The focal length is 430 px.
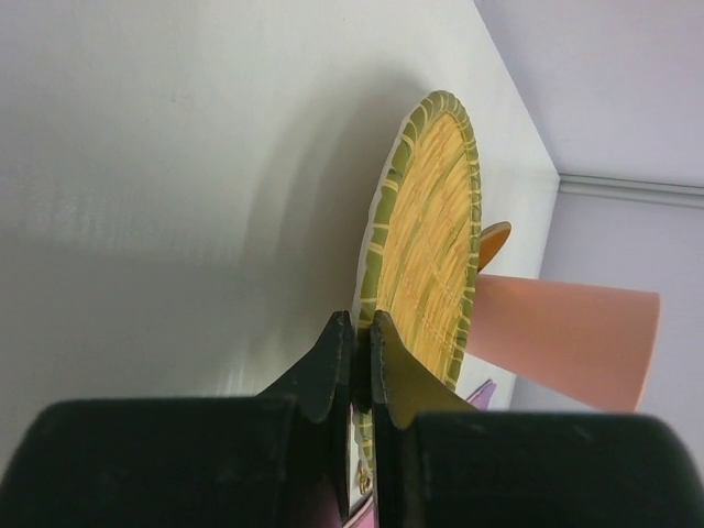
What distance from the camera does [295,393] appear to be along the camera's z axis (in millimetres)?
79

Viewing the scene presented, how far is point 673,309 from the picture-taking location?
2.283ft

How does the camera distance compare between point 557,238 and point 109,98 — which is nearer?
point 109,98

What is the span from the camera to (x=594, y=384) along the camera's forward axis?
0.268m

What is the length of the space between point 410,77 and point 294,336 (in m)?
0.123

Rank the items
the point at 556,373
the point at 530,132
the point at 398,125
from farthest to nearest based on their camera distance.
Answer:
the point at 530,132
the point at 556,373
the point at 398,125

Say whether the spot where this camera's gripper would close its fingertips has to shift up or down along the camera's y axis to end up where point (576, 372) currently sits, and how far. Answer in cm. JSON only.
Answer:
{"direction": "down", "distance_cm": 5.0}

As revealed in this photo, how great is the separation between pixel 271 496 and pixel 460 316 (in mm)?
260

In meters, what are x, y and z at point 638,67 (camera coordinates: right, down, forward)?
(0.199, -0.139, 0.300)

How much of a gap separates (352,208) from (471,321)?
18.0 centimetres

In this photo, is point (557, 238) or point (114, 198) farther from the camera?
point (557, 238)

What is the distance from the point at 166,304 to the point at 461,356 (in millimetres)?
213

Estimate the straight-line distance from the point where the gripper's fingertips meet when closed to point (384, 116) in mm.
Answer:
85

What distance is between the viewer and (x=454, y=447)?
1.24 inches

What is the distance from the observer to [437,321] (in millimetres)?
251

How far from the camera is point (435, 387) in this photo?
83 mm

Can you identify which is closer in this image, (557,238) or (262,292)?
(262,292)

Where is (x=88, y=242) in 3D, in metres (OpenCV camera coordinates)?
(-0.054, -0.004, 0.086)

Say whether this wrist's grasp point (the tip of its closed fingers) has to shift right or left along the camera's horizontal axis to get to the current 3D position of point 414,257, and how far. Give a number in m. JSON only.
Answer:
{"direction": "right", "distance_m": 0.026}

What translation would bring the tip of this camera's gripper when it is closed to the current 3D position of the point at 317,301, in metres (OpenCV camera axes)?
(-0.016, -0.005, 0.012)

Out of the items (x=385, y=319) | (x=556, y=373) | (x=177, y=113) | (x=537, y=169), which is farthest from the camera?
(x=537, y=169)

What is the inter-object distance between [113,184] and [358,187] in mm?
98

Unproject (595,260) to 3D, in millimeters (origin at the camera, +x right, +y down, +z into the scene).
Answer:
(419, -8, 751)

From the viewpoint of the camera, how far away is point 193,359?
0.115m

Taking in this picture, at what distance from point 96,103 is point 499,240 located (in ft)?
0.915

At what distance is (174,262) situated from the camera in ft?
0.341

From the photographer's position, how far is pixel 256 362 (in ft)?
0.453
